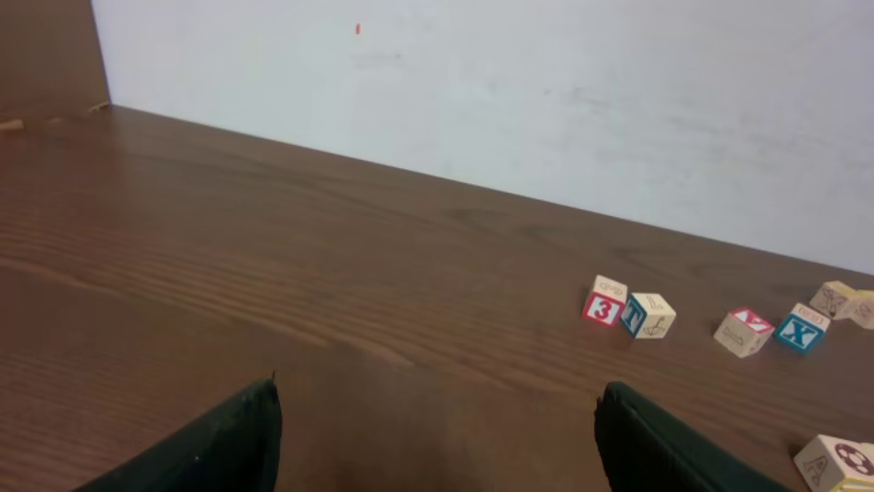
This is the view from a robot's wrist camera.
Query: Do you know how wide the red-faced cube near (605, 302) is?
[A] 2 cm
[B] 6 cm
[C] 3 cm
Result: C
